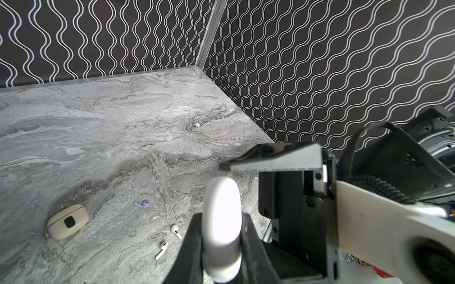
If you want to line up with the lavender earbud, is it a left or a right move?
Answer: My answer: left.
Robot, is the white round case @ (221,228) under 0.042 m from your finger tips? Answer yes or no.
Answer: Yes.
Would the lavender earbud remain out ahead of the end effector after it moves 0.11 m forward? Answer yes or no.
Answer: Yes.
